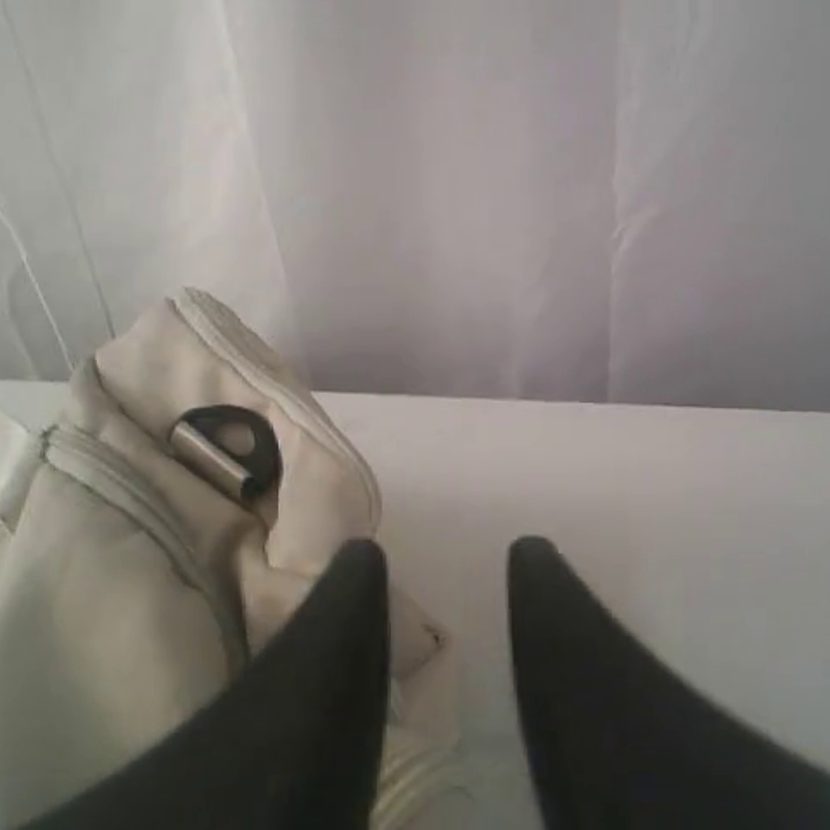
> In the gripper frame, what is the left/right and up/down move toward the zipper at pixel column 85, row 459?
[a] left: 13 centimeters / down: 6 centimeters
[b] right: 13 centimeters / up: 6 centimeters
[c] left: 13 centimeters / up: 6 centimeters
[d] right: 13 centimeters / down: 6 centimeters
[a]
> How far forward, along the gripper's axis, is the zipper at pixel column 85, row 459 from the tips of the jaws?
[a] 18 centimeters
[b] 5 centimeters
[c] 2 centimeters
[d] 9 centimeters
[a]
